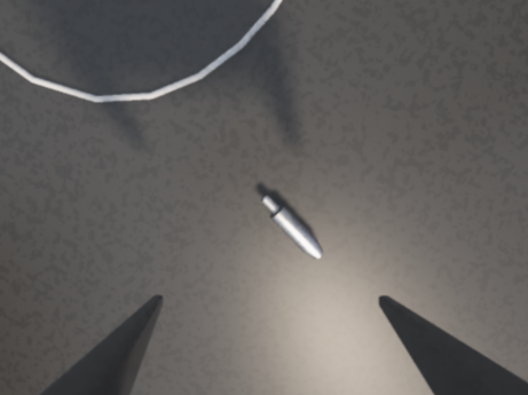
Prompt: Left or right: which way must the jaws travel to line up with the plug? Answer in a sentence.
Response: Relative to the end effector, the plug falls on the right.

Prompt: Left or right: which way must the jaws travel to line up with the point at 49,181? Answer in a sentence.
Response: Relative to the end effector, the point at 49,181 falls on the left.

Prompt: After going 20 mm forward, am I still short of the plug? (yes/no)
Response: Yes.

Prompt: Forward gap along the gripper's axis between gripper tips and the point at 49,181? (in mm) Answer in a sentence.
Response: The forward offset of the point at 49,181 from the gripper's fingertips along the approach axis is 59 mm.

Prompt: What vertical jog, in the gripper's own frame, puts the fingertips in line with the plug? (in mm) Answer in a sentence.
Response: To bring the jaws onto the plug vertically in the wrist view, the gripper should travel 8 mm up.

